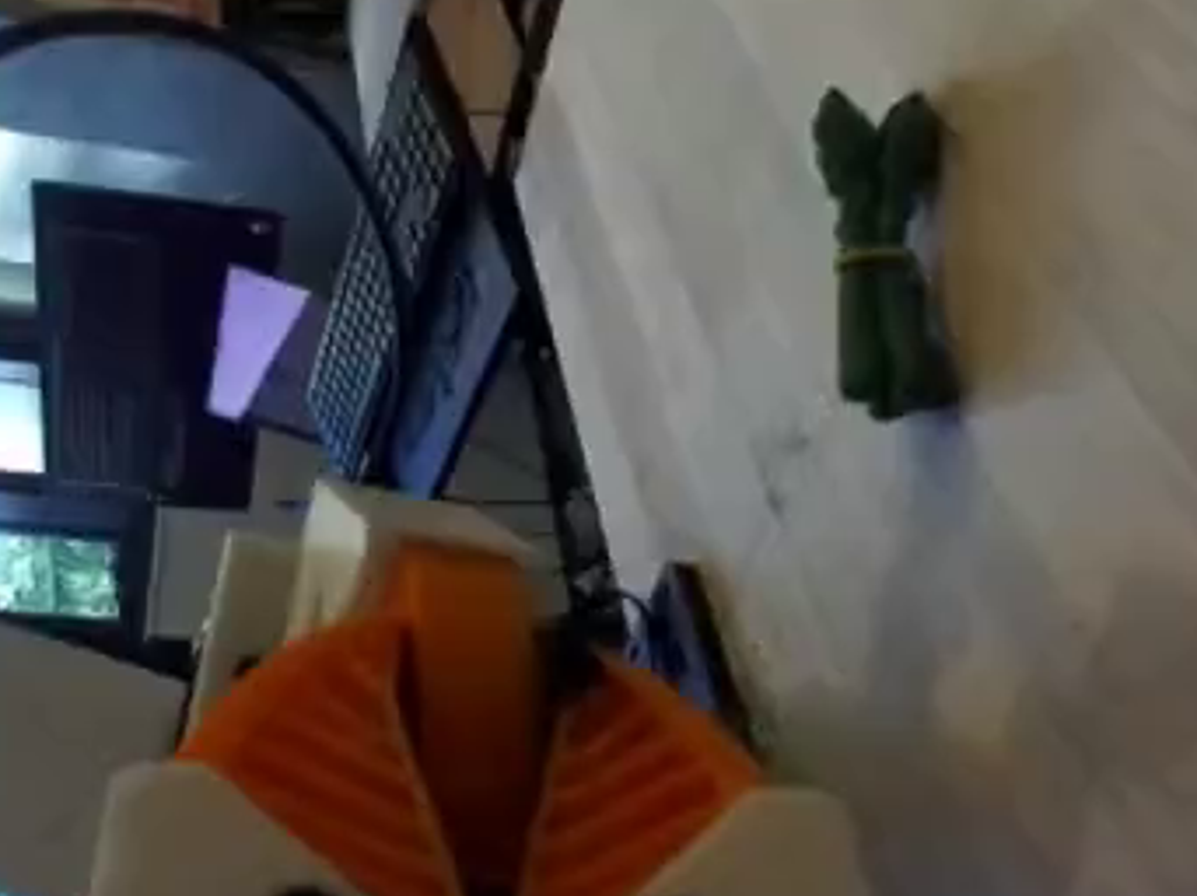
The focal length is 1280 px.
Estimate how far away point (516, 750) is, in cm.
18.1
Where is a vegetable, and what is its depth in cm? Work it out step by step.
Position in the image: (880, 253)
Edges: (877, 121), (897, 418)
Size in the image = sqrt((897 - 877)^2 + (418 - 121)^2) = 298 px
Real size: about 8.7 cm
Distance = focal length * real size / size in the image = 1280 * 8.7 / 298 = 37.4 cm
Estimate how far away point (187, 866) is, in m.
0.148
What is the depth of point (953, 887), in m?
0.335
